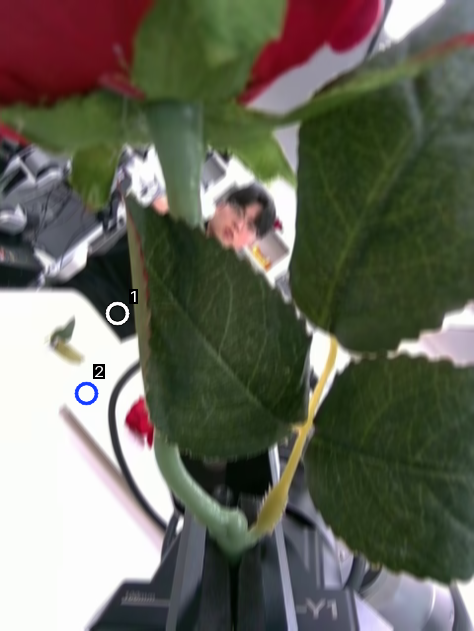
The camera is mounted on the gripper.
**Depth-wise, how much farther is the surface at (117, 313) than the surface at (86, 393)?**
about 0.639 meters

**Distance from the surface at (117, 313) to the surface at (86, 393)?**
about 0.670 meters

